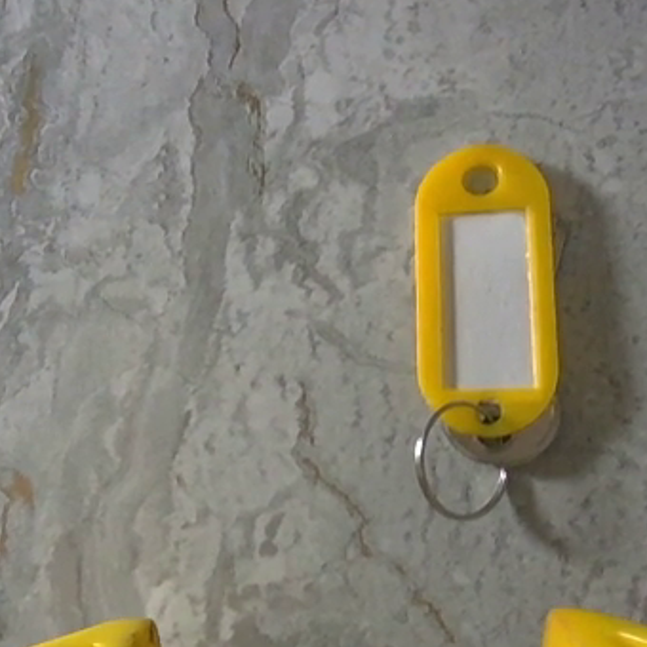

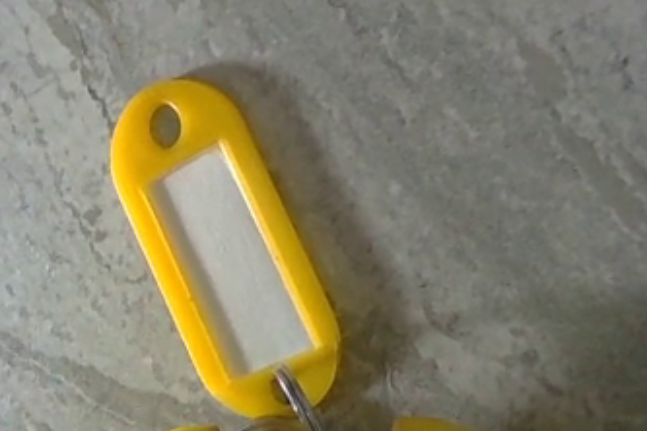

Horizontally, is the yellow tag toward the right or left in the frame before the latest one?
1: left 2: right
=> 2
